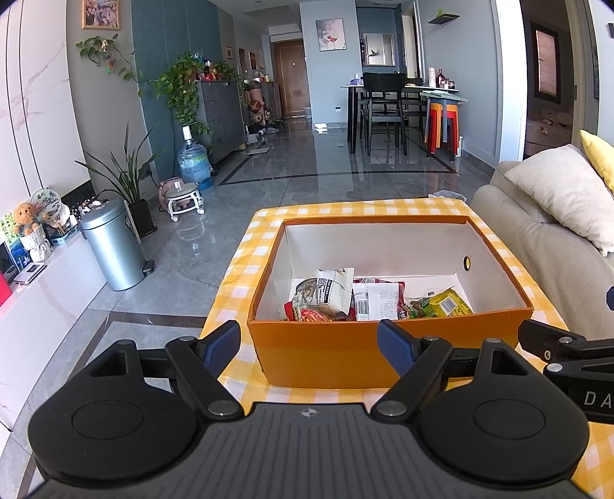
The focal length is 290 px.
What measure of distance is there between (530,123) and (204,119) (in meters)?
3.50

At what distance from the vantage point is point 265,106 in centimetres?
479.6

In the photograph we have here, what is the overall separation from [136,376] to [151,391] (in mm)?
10

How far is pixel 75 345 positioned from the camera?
0.89 meters

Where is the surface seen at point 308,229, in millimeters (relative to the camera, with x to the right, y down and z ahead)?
(0, -41, 435)

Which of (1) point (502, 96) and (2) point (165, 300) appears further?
(1) point (502, 96)

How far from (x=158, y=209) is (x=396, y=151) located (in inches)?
95.72

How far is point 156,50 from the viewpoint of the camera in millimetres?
1790

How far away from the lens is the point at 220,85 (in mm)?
2670

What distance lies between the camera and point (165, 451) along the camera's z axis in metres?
0.04

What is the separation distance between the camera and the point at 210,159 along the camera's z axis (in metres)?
2.56

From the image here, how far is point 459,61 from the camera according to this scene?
2128 millimetres

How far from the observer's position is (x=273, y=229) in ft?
2.17

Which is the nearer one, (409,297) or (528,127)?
(409,297)

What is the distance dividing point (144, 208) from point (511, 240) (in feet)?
6.33

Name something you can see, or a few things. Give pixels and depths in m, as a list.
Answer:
- red packet (377, 286): 0.375 m
- metal pedal bin (113, 250): 1.100 m
- yellow packet (450, 304): 0.330 m
- orange box (315, 345): 0.262 m
- yellow checked table (246, 245): 0.609 m
- white packet (325, 291): 0.367 m

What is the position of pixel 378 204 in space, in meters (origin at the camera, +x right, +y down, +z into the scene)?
(0.184, -0.133, 0.723)

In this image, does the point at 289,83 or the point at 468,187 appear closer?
the point at 468,187
